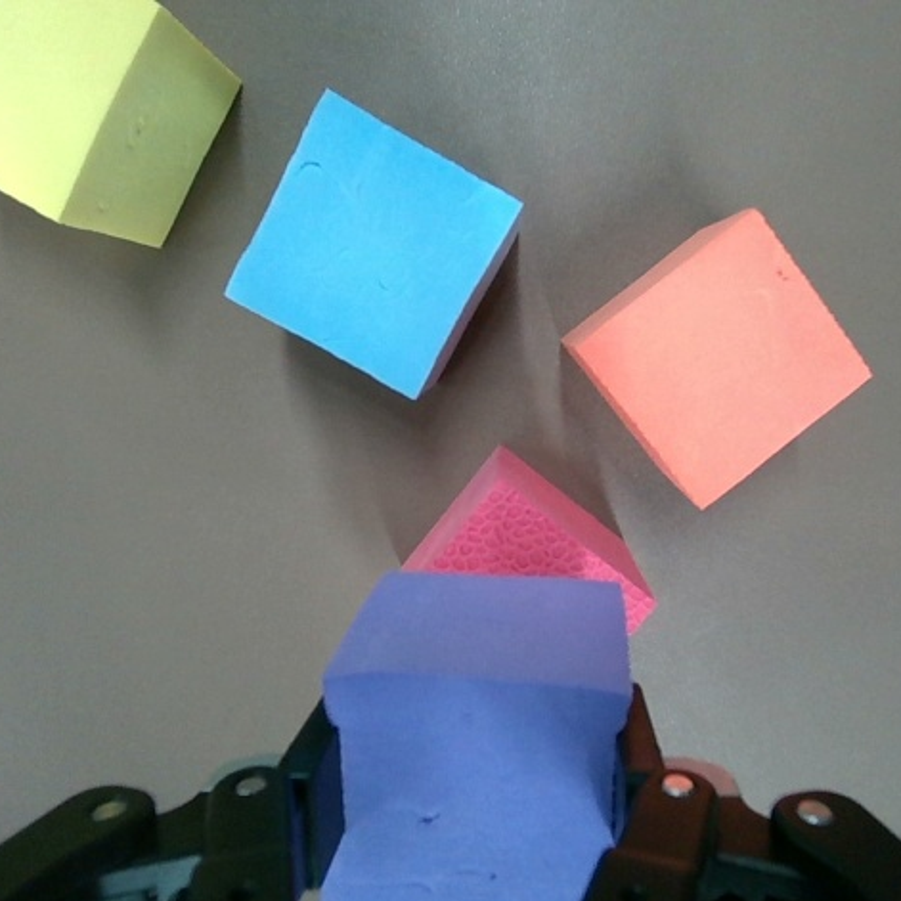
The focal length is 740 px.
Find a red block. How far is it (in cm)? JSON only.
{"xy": [534, 549], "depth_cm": 21.3}
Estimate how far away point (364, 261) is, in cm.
19.9
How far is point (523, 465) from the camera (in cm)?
25.9
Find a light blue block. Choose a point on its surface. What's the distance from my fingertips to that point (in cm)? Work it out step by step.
Where the fingertips would meet: pixel (483, 747), depth ≈ 16.4 cm
Light blue block: pixel (375, 241), depth ≈ 19.8 cm
Forward = object depth - fingertip depth = 19.8 - 16.4 = 3.4 cm
Right of the fingertips ≈ -3.1 cm
Down from the fingertips ≈ -12.3 cm
Distance = sqrt(forward^2 + right^2 + down^2) = sqrt(3.4^2 + (-3.1)^2 + (-12.3)^2) = 13.1 cm
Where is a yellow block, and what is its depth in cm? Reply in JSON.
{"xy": [65, 106], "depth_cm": 18.8}
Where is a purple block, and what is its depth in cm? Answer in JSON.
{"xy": [477, 739], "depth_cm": 13.4}
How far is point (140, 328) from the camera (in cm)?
25.7
